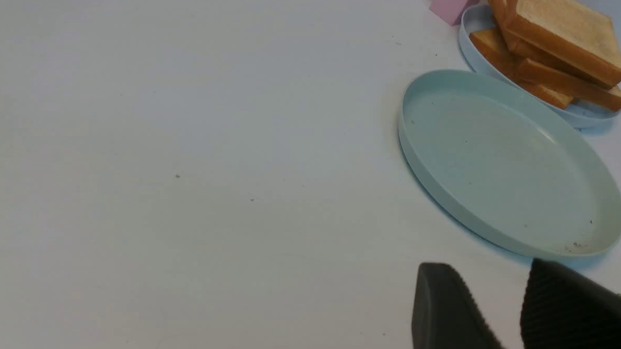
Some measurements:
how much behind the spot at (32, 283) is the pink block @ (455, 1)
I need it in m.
Approximately 0.306 metres.
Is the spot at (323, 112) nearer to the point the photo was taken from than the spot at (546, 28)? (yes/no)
Yes
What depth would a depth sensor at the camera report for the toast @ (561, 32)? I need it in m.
It's 0.413 metres away.
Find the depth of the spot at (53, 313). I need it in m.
Roughly 0.187 metres from the viewpoint.
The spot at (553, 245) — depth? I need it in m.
It's about 0.316 metres away.
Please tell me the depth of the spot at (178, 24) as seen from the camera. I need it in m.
The depth is 0.348 metres.
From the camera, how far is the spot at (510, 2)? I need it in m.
Maybe 0.446 metres.
